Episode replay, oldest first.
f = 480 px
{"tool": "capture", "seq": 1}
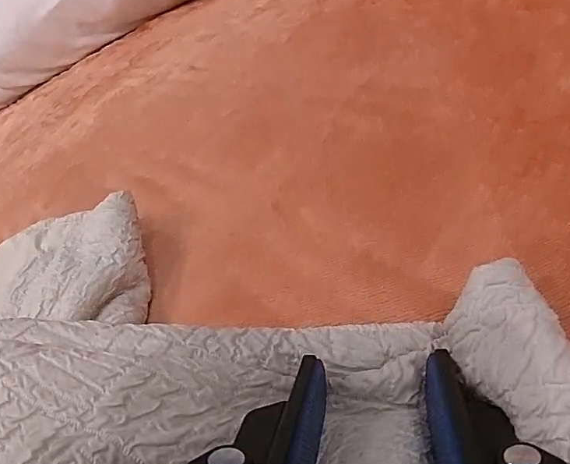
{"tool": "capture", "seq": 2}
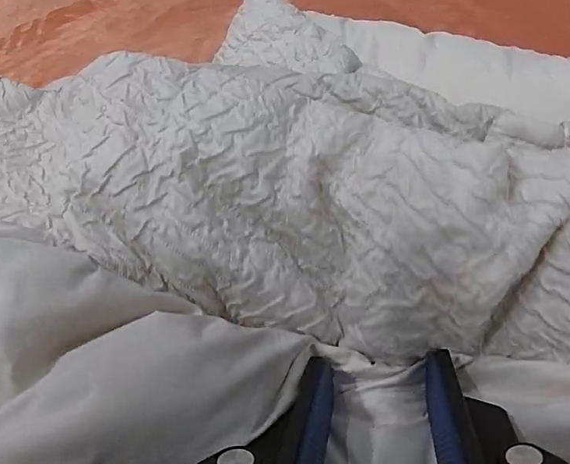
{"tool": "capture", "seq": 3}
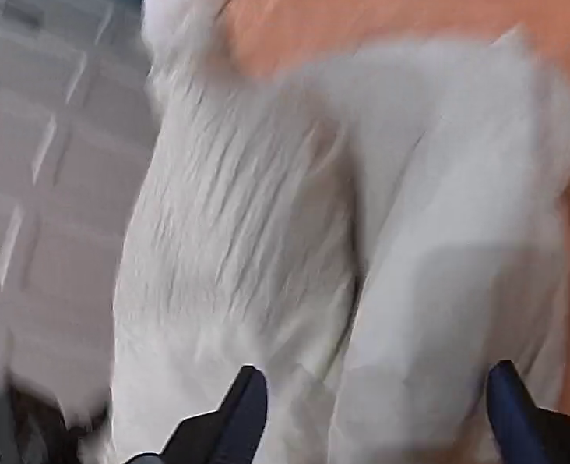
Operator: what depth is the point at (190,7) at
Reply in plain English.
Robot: About 1037mm.
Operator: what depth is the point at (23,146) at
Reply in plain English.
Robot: Roughly 1521mm.
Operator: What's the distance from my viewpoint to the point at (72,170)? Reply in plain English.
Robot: Estimated at 1595mm.
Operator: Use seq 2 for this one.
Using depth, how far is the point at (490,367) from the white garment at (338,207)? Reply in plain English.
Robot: Looks like 54mm.
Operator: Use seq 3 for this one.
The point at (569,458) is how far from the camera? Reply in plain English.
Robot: Its depth is about 71mm.
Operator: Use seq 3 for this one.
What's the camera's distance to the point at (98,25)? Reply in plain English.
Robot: That's 1957mm.
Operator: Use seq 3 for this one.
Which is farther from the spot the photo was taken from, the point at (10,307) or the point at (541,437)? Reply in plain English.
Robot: The point at (10,307), it's more distant.
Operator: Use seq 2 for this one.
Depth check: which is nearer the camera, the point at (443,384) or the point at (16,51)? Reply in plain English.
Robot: the point at (443,384)
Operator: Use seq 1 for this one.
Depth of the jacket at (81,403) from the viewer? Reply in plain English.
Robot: 108mm from the camera.
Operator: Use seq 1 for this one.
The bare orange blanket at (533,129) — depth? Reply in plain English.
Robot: It's 160mm away.
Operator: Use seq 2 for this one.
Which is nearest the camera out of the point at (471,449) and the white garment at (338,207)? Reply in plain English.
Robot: The point at (471,449) is closer to the camera.
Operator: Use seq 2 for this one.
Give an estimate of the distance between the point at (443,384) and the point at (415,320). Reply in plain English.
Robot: It's about 19mm.
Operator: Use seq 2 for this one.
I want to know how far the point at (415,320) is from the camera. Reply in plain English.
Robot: Approximately 110mm.
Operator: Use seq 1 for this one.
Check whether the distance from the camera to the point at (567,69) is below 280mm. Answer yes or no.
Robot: Yes
